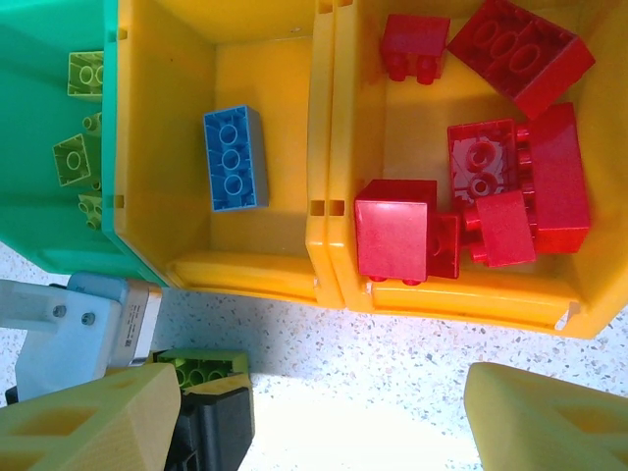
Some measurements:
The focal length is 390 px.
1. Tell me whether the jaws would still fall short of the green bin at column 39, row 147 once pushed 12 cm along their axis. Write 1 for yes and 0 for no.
1
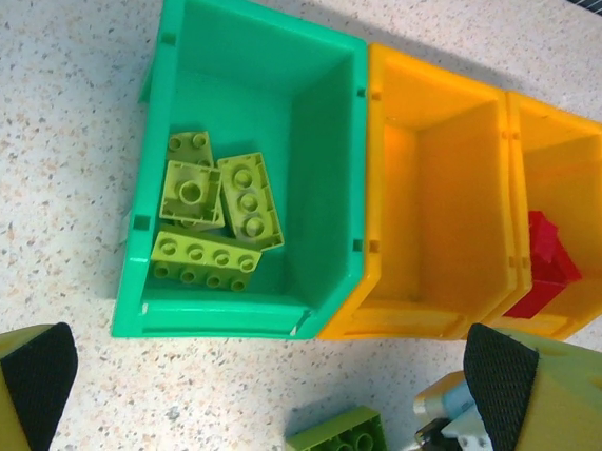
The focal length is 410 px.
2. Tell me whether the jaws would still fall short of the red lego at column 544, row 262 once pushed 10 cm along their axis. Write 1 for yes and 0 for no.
1
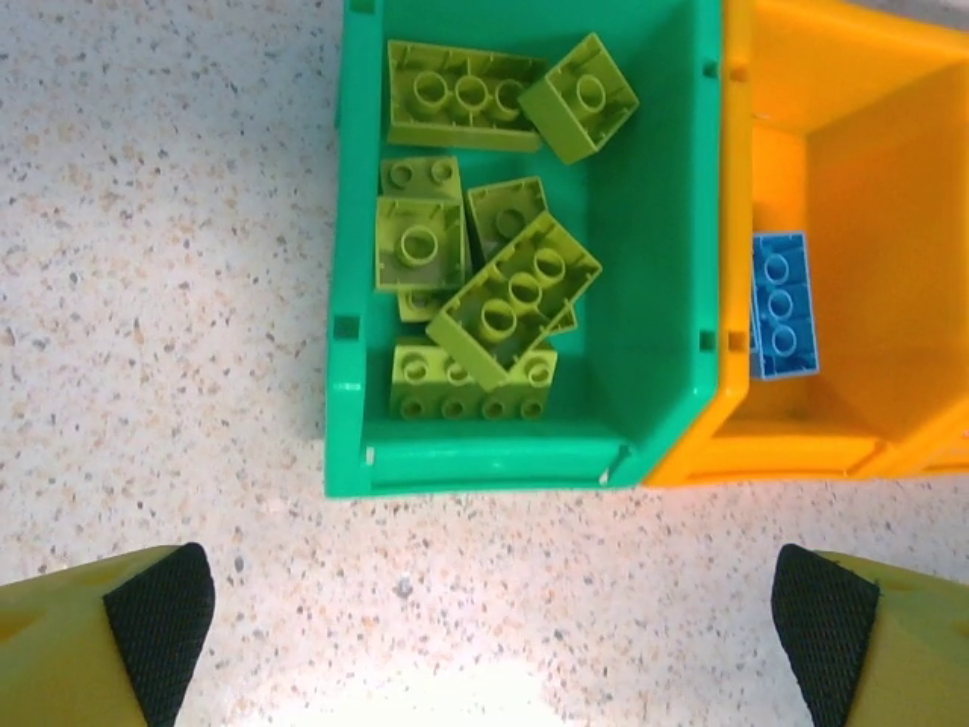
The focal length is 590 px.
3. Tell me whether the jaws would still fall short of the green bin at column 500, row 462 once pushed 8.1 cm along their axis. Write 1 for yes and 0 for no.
1
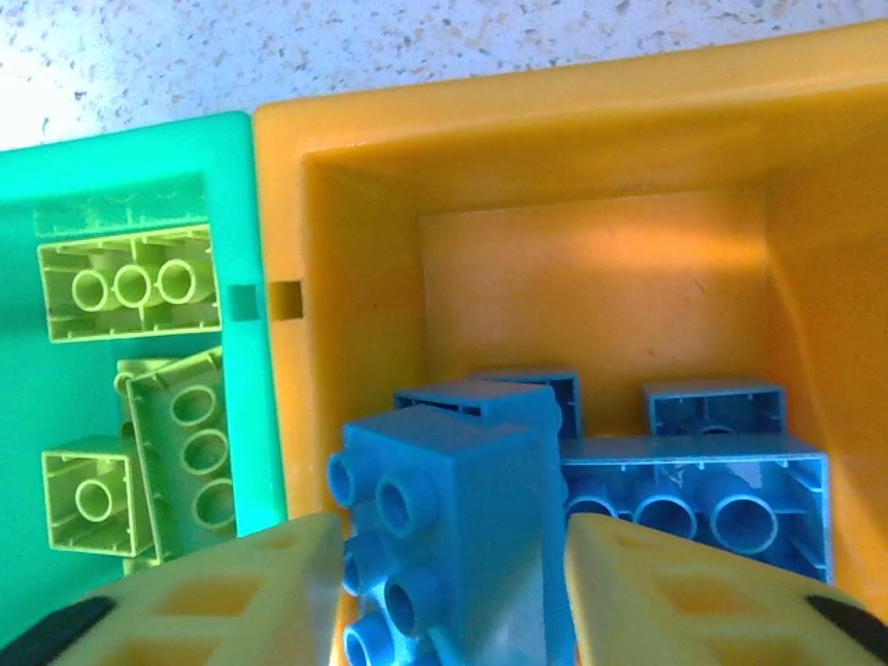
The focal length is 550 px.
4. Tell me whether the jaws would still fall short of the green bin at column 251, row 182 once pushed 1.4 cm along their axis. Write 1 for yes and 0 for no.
1
